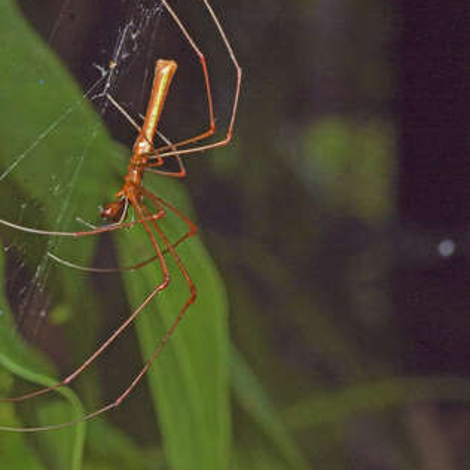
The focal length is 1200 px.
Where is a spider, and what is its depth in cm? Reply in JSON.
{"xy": [143, 214], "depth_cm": 8.7}
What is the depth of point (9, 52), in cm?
7.3
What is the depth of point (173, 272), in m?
0.09
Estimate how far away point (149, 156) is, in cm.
8.6
